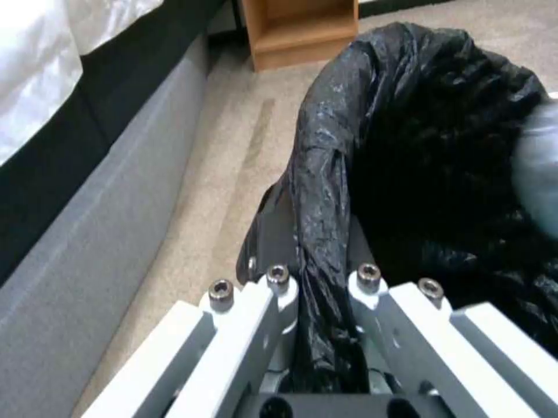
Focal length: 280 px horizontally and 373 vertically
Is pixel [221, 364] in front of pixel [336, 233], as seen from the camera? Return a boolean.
True
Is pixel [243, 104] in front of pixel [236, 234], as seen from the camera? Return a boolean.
False
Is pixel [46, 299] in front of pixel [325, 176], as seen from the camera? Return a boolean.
False
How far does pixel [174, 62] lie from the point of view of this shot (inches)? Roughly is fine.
I'd estimate 30 inches.
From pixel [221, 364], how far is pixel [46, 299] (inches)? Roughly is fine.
The distance is about 18 inches.
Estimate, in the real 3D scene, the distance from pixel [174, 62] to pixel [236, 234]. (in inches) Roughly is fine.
About 16 inches.
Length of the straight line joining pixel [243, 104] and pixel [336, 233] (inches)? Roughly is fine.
Looks like 37 inches.
